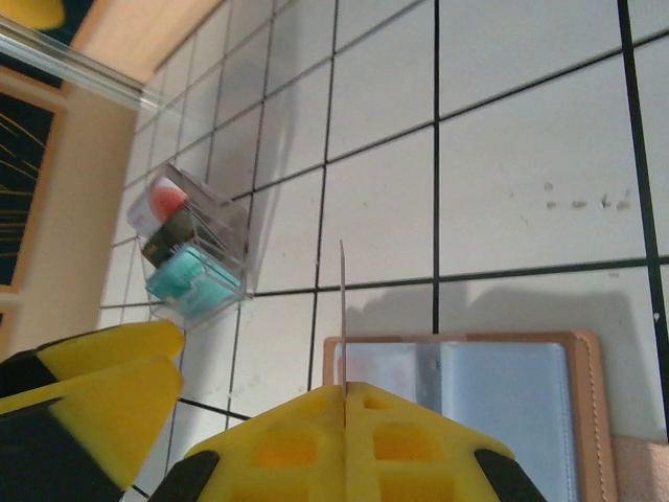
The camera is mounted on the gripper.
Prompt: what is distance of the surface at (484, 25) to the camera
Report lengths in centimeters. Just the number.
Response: 24.6

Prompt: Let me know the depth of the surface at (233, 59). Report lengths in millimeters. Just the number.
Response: 489

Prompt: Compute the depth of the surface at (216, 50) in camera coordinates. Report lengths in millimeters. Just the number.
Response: 530

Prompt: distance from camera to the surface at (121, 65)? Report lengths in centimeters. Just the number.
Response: 74.5

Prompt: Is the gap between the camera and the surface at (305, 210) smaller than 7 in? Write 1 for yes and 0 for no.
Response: 0

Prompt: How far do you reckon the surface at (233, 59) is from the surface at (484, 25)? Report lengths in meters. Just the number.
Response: 0.335

